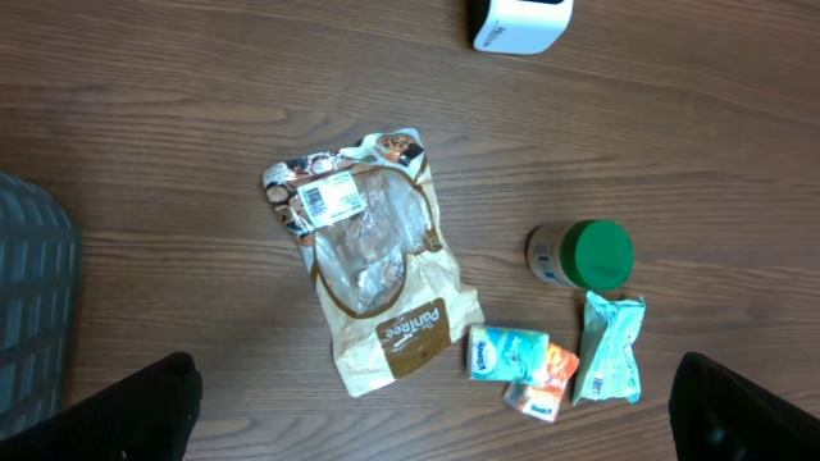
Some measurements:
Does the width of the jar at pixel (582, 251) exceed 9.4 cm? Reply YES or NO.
NO
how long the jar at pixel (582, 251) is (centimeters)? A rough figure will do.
10 cm
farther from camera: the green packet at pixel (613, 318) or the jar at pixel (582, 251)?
the green packet
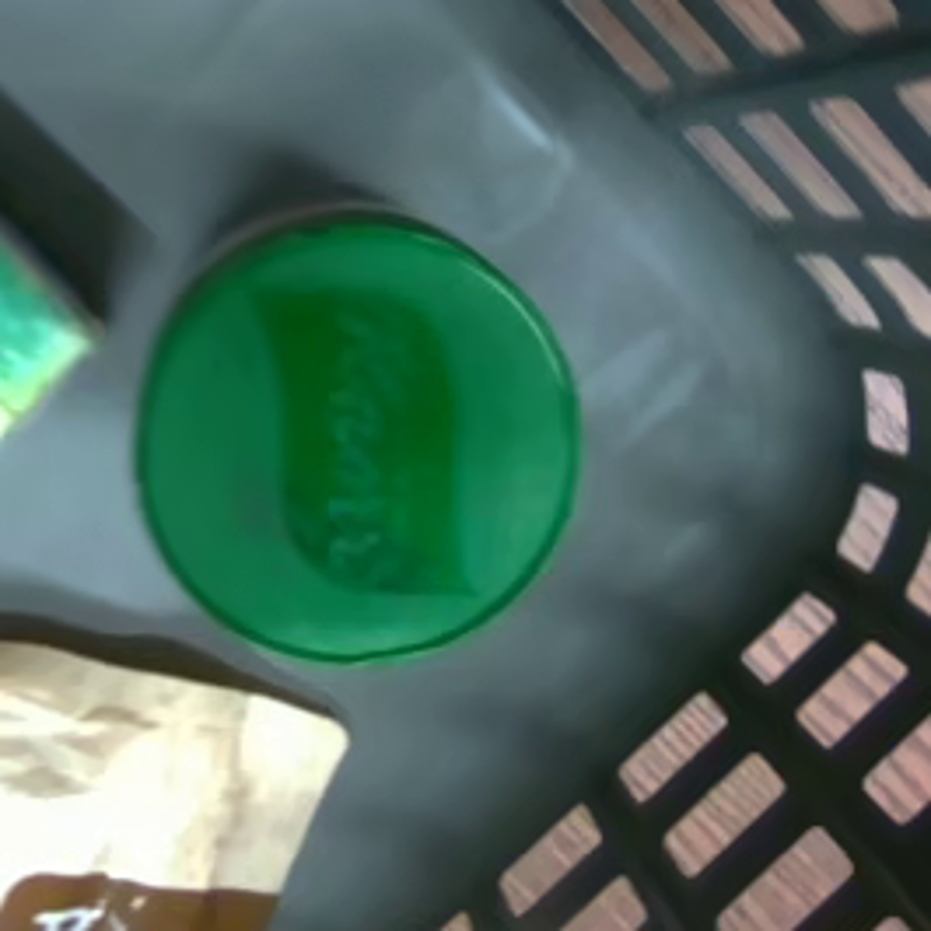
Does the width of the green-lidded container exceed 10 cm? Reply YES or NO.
NO
